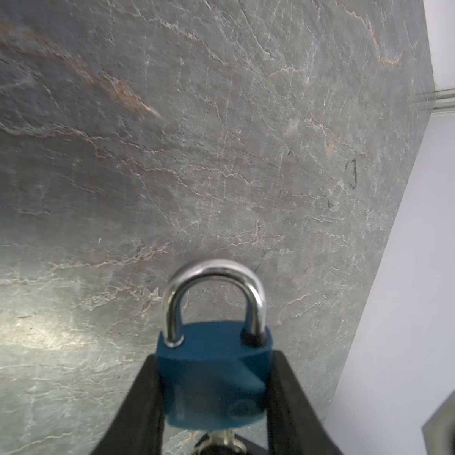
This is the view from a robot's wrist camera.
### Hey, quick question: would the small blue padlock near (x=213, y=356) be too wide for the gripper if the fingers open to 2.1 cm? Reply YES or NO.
YES

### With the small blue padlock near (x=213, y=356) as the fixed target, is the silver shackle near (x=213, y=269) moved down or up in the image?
down

